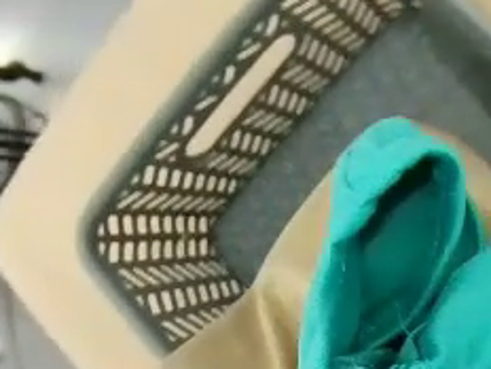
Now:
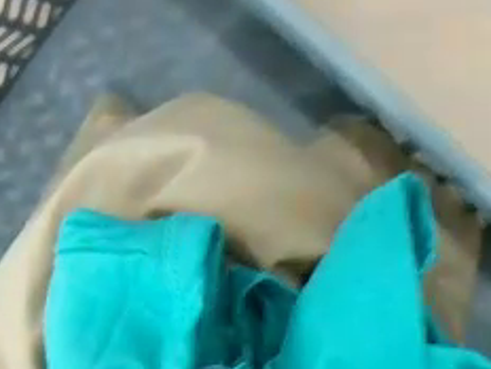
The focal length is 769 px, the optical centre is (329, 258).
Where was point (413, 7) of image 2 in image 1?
out of view
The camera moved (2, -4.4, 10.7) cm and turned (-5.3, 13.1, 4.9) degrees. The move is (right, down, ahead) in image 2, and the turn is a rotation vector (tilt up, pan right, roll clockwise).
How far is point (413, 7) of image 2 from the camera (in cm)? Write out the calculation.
In image 1: out of view, so can't triangulate
Depth by eye ≈ 31.3 cm
